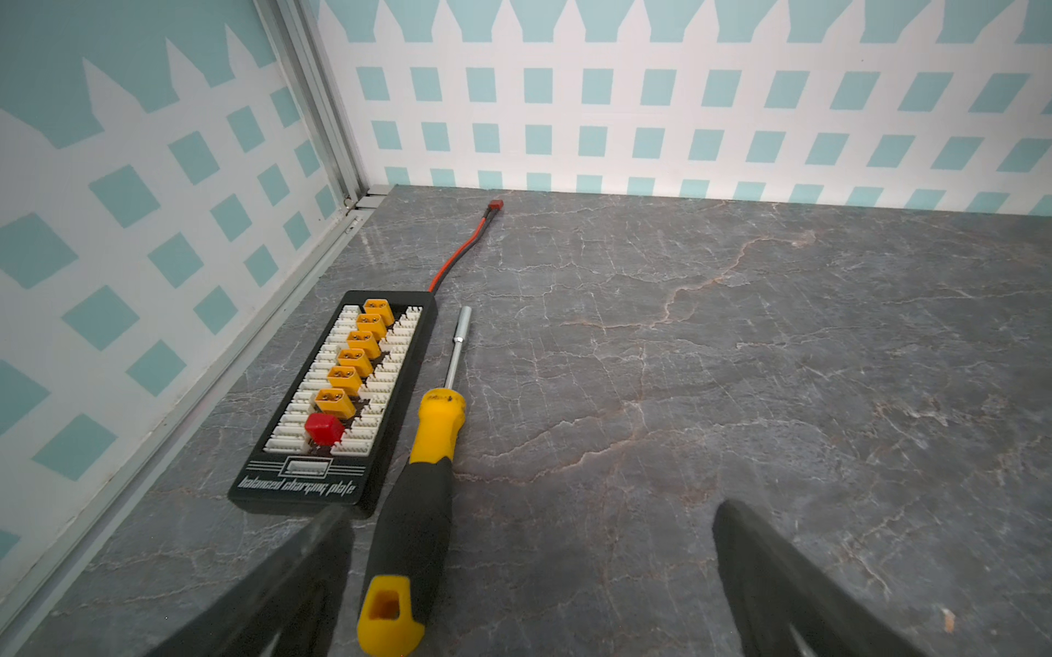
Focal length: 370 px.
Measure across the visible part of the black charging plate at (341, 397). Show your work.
Actual size ~ 7.2 cm
Opposite edges: (289, 386), (402, 422)
Size in pixels = sqrt((402 - 289)**2 + (422 - 386)**2) = 119 px
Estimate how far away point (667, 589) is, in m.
0.162
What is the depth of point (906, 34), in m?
0.315
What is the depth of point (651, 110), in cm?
37.8
